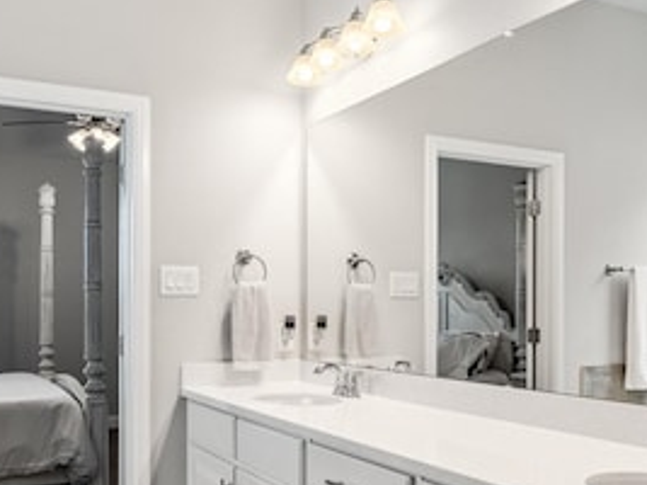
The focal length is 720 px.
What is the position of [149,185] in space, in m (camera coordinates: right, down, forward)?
(-0.67, -0.21, 2.75)

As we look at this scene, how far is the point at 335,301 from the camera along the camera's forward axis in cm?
287

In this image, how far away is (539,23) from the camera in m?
2.07

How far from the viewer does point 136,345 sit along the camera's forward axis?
106 inches

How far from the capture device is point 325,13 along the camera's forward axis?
120 inches

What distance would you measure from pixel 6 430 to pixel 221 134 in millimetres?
2050

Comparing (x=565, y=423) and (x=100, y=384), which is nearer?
(x=565, y=423)

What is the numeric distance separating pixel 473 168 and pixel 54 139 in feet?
15.0

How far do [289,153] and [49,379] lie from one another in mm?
2730

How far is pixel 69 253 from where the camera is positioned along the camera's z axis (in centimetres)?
655

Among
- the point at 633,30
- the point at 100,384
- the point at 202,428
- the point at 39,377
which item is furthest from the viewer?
the point at 39,377

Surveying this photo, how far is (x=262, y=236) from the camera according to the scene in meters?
2.99

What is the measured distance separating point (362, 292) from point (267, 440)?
0.82 meters

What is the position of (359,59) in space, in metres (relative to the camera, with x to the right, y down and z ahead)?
(0.13, -0.68, 2.82)

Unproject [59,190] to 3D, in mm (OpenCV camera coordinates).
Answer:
(-2448, -466, 6573)

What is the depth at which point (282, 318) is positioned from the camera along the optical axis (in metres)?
2.99

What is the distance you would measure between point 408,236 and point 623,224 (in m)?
0.91

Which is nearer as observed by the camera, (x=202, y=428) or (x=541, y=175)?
(x=541, y=175)

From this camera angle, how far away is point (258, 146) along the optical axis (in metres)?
3.03

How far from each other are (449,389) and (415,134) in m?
0.87

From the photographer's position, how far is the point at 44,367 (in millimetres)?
5212

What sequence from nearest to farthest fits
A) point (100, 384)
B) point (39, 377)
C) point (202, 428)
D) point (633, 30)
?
point (633, 30), point (202, 428), point (100, 384), point (39, 377)

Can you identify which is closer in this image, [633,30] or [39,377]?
[633,30]
